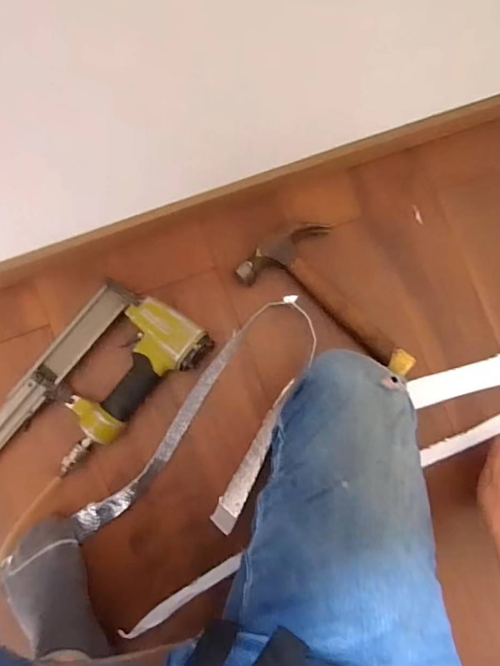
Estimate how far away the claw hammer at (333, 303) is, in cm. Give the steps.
Opposite edges: (242, 260), (416, 362)
Actual size across the line of sight ≈ 29.7 cm
Size in pixels = sqrt((416 - 242)^2 + (362 - 260)^2) = 202 px
Focal length ≈ 440 px
Distance from the camera = focal length * actual size / size in pixels = 440 * 29.7 / 202 = 64.7 cm
